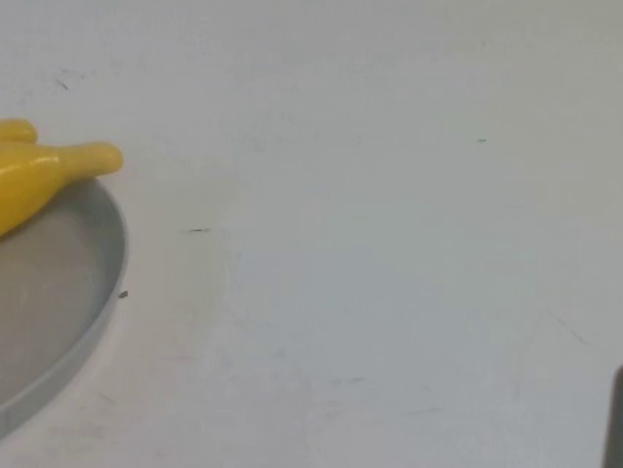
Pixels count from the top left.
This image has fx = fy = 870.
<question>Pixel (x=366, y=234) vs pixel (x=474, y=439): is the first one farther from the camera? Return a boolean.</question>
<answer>True</answer>
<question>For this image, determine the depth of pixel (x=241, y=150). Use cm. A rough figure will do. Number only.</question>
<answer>42</answer>
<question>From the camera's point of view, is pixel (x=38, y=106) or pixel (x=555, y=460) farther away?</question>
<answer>pixel (x=38, y=106)</answer>
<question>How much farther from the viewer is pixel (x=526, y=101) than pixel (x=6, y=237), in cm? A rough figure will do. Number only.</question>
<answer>9</answer>
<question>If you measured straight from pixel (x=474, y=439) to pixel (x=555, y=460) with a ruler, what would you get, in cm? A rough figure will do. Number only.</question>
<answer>3</answer>
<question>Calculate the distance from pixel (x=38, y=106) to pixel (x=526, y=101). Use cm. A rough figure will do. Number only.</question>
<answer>25</answer>
